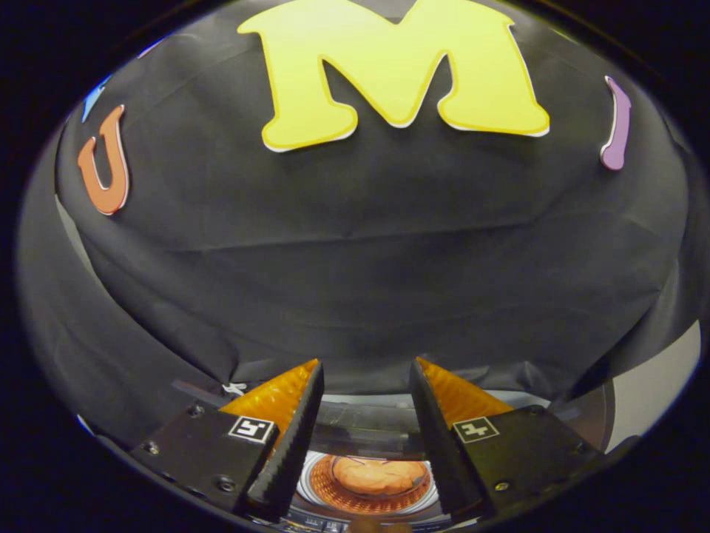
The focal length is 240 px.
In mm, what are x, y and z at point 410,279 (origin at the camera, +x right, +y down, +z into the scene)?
(102, 27, 427)

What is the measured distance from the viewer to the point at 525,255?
14.07 inches

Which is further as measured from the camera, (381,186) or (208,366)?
(208,366)

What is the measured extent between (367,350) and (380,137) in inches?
24.58

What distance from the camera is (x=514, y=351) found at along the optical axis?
25.07 inches

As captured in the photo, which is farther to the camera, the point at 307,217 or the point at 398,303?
the point at 398,303

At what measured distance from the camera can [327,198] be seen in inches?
12.40

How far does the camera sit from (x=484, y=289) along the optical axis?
1.429 feet

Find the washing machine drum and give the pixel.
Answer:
(335, 494)

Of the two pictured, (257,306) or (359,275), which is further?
(257,306)

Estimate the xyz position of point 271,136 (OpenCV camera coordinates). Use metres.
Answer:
(-0.110, -0.187, 0.244)

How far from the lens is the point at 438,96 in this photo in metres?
0.190

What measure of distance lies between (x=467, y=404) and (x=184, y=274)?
612mm

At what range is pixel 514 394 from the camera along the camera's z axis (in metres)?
0.664

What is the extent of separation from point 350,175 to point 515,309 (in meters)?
0.512

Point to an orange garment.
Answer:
(379, 475)

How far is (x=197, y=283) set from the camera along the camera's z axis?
49.2 centimetres

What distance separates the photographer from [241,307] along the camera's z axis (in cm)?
55.1

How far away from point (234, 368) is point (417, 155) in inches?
43.39
